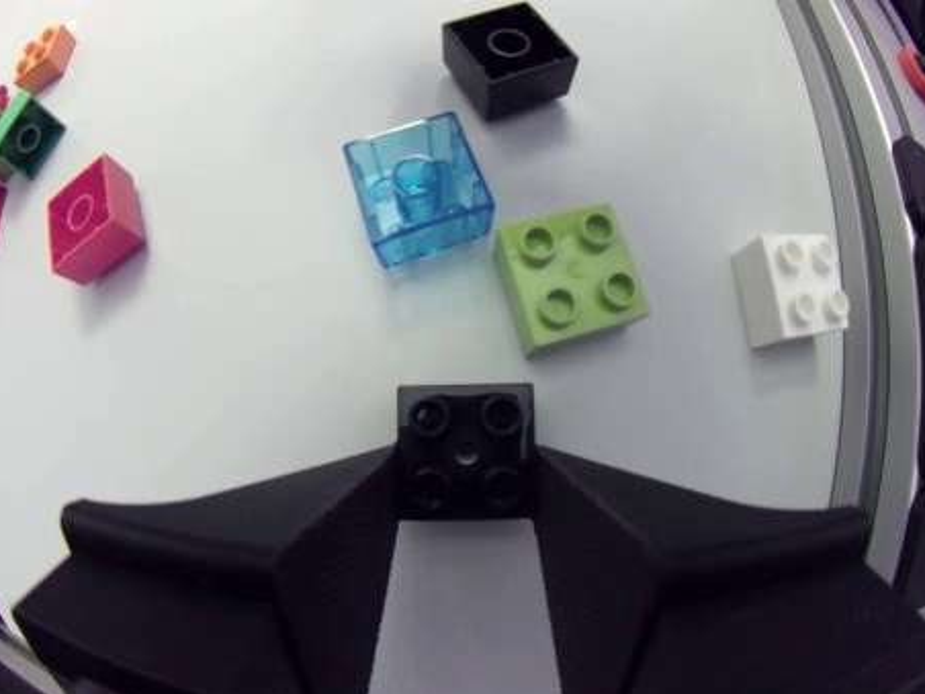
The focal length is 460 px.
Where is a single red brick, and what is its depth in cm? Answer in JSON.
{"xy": [99, 215], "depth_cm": 11.5}
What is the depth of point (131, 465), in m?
0.12
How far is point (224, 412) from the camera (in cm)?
12.2
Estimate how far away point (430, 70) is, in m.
0.14
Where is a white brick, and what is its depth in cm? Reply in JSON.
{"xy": [793, 287], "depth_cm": 11.2}
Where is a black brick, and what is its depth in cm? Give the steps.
Position in the image: (467, 439)
Endpoints: (465, 385), (465, 518)
Size in the image = 518 - 385 = 133 px
Physical size ≈ 3.1 cm
Depth = focal length · physical size / size in the image = 460 · 3.1 / 133 = 10.7 cm
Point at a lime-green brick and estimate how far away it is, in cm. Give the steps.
Position in the image: (571, 277)
Endpoints: (548, 215), (586, 334)
Size in the image = √((586 - 548)² + (334 - 215)²) = 125 px
Physical size ≈ 3.1 cm
Depth = focal length · physical size / size in the image = 460 · 3.1 / 125 = 11.4 cm
